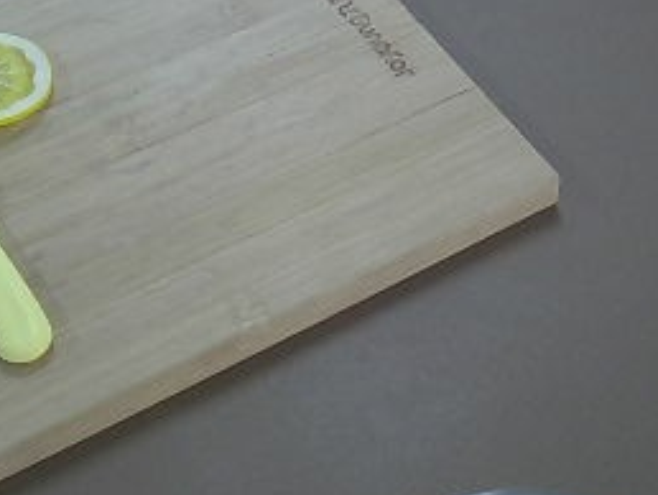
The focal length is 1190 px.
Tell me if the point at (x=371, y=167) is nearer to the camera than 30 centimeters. No
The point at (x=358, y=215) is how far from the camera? That's 49.2 centimeters.
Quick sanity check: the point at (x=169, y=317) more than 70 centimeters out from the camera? No
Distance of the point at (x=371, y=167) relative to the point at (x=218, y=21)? Close to 11.5 centimeters.
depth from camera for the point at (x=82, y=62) It's about 55.4 centimeters away.
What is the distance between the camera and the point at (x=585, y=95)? It's about 54.8 centimeters away.
